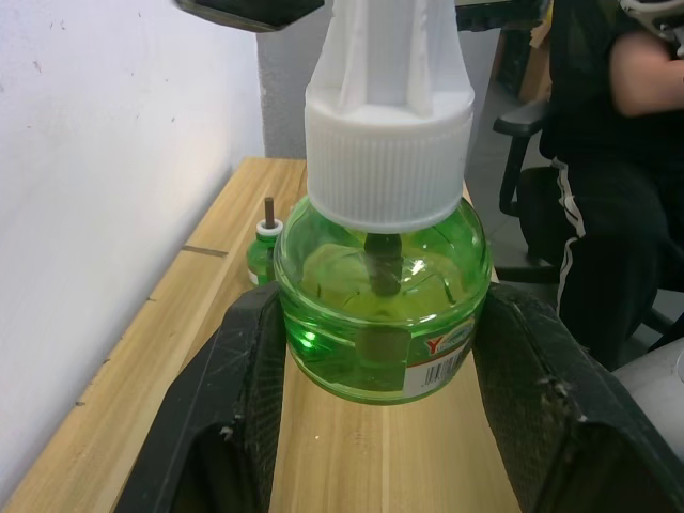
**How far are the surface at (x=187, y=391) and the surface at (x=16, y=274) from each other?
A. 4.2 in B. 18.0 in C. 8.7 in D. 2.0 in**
C.

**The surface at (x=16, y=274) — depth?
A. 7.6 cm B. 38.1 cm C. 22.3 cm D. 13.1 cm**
C.

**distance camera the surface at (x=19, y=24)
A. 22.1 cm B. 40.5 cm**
A.

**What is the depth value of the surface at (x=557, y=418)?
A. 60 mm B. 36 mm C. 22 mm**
A.

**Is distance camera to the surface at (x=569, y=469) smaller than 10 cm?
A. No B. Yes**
B.

